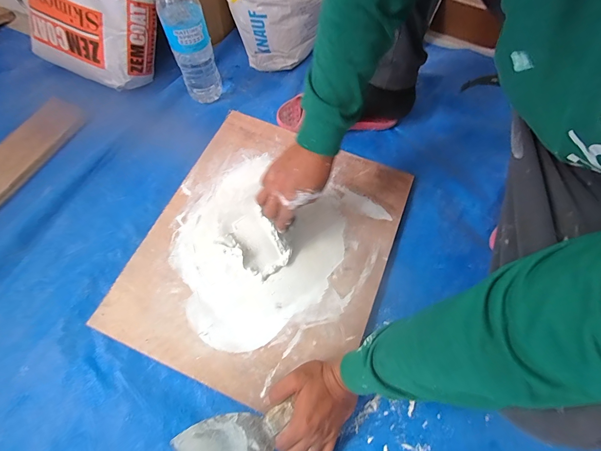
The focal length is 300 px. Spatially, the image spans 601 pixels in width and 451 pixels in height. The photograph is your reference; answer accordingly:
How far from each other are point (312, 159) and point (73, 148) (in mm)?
541

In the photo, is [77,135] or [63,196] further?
[77,135]

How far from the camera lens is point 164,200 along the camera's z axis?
60.6cm

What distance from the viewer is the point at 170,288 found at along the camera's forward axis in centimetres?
52.2

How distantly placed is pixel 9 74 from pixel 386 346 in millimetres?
1036

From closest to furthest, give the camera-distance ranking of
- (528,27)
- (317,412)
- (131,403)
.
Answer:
(528,27) < (317,412) < (131,403)

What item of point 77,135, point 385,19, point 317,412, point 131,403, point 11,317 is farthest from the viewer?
point 77,135

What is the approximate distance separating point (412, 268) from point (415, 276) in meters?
0.017

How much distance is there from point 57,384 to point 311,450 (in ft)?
1.317

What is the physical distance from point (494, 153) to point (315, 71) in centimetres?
47.1

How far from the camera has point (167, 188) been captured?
616mm

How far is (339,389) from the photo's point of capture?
423mm

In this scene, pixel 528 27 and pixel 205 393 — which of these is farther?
pixel 205 393

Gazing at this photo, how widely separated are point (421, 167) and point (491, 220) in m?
0.173

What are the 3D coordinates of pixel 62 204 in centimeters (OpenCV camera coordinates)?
(-46.0, -4.1, 58.7)

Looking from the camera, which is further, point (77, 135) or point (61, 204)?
point (77, 135)

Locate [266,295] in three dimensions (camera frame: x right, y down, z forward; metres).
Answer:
(-0.059, 0.119, 0.520)

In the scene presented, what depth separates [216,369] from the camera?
1.555 ft

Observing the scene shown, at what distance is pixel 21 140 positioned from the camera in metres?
0.641

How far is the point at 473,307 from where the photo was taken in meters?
0.275

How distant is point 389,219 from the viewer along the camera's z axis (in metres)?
0.585

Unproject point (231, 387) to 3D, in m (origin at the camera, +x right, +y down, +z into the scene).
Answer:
(-0.105, 0.248, 0.465)

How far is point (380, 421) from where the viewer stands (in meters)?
0.462
